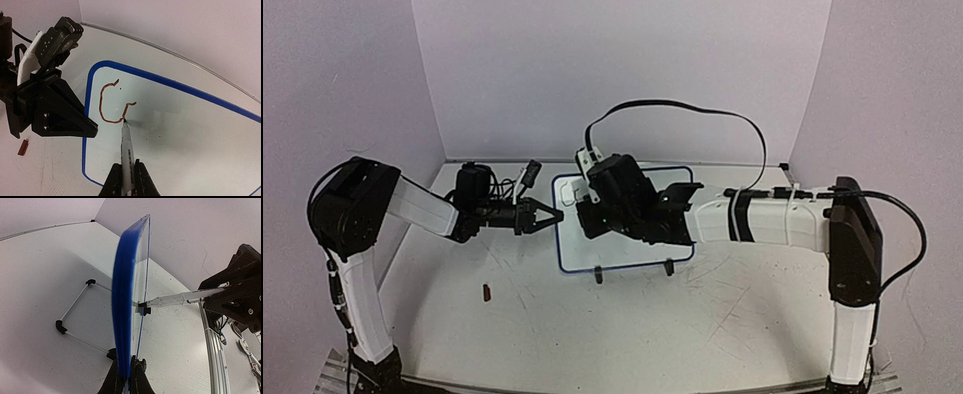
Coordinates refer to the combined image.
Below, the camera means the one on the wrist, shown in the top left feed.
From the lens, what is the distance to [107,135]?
16.4 centimetres

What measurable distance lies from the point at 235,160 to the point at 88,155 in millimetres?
206

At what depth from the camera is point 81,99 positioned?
354mm

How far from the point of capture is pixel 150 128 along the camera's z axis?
0.470 ft

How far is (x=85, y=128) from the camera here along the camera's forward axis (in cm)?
15.6

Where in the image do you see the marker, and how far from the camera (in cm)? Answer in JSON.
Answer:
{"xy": [126, 148], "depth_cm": 10.6}

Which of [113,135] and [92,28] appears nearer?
[113,135]

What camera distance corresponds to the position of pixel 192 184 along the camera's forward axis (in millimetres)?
161

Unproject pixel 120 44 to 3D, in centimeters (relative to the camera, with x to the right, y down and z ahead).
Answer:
(-2.5, -19.7, 48.6)

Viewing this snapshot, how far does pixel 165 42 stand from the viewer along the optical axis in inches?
19.13

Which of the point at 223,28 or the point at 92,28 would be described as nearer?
the point at 223,28

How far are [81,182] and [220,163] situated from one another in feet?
0.810

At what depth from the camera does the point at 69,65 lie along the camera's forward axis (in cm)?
41.9

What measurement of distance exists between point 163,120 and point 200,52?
1.352 feet

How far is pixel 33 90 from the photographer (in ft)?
0.429

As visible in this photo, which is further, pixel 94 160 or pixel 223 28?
pixel 223 28

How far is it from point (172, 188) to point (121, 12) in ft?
1.882

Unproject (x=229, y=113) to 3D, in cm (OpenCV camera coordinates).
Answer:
(10.0, 1.4, 11.2)
